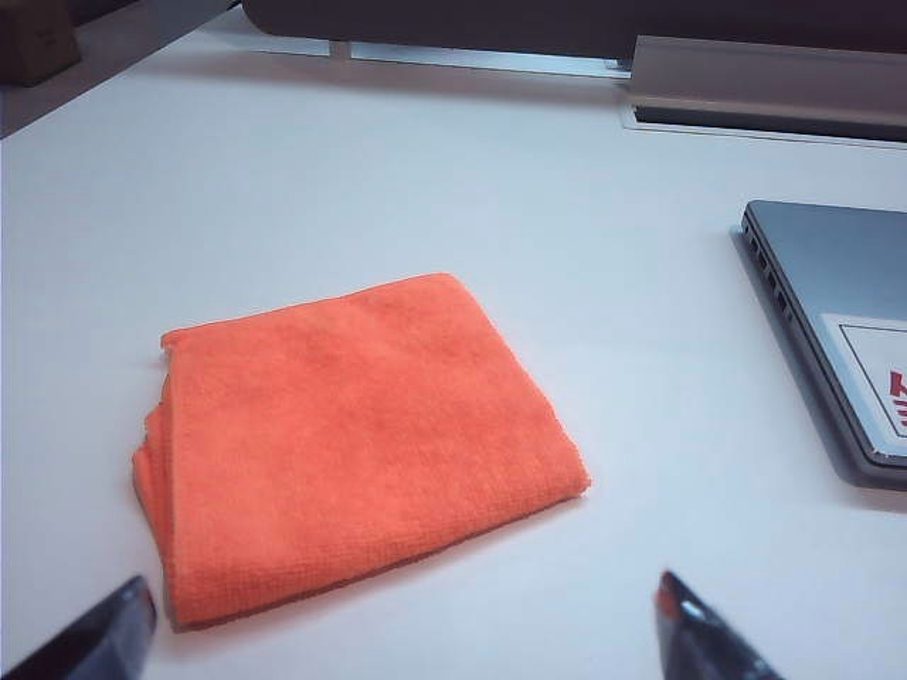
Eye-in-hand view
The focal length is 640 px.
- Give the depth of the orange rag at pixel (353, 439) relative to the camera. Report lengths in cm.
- 25.8 centimetres.
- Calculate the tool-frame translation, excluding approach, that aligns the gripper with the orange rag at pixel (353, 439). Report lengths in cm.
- Left 3.7 centimetres / down 8.0 centimetres.
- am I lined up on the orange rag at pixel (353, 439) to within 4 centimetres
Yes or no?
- No.
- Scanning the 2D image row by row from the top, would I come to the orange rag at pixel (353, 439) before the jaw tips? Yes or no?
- Yes.
